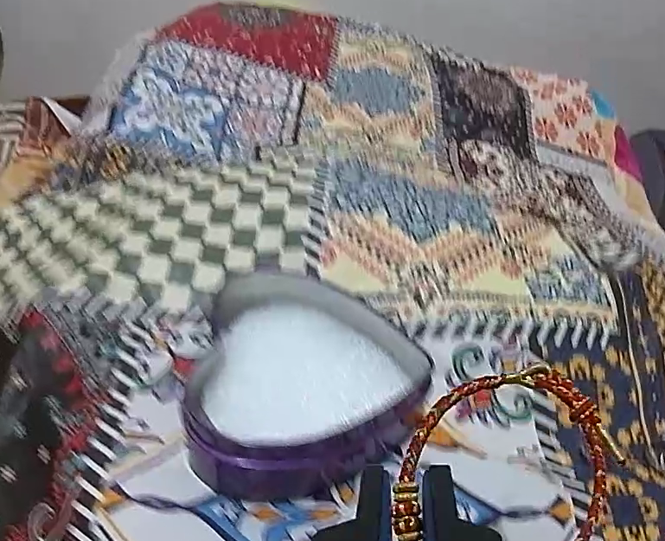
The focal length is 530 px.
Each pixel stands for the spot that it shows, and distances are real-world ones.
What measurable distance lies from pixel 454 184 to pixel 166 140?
0.938ft

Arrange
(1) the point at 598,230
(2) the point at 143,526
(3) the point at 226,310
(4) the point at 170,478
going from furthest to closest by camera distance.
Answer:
(1) the point at 598,230 → (3) the point at 226,310 → (4) the point at 170,478 → (2) the point at 143,526

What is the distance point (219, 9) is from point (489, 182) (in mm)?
471

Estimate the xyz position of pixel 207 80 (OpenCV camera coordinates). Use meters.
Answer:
(-0.156, -0.232, 0.608)

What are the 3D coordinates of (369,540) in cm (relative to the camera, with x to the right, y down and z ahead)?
(0.6, 4.8, 8.7)

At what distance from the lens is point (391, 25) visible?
4.500 ft

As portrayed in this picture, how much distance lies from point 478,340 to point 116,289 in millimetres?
188

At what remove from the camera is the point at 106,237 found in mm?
286

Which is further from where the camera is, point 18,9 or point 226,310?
point 18,9

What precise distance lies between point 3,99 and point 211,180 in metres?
1.591

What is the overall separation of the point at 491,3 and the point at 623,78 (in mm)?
485

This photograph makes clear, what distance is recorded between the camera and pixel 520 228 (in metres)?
0.336

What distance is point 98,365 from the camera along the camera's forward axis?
9.03 inches

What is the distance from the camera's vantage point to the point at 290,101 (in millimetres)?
639

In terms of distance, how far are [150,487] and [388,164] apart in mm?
336

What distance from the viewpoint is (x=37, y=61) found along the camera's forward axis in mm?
1373

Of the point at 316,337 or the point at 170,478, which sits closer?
the point at 170,478

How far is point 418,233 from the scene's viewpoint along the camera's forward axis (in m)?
0.303

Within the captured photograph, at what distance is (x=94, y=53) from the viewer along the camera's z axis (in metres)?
1.385

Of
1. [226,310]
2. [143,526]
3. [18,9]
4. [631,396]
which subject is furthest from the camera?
[18,9]

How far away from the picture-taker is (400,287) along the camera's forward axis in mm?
278

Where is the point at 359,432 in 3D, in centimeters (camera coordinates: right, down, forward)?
(0.9, 5.8, 18.6)

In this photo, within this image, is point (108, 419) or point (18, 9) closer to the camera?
point (108, 419)
